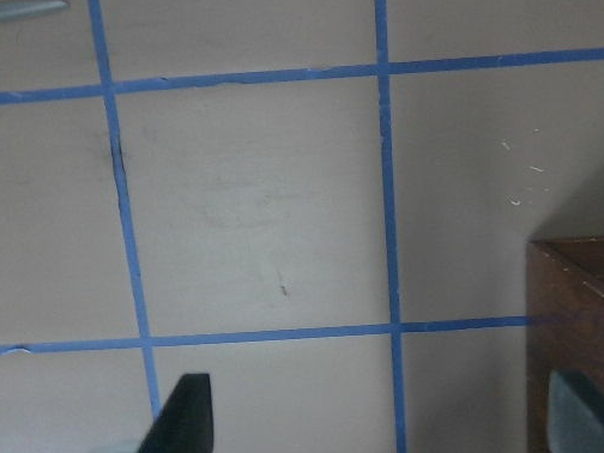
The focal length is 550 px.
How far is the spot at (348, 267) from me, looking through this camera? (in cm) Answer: 50.9 cm
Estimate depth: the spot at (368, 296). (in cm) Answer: 51.2 cm
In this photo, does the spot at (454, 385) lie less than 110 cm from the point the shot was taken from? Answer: yes
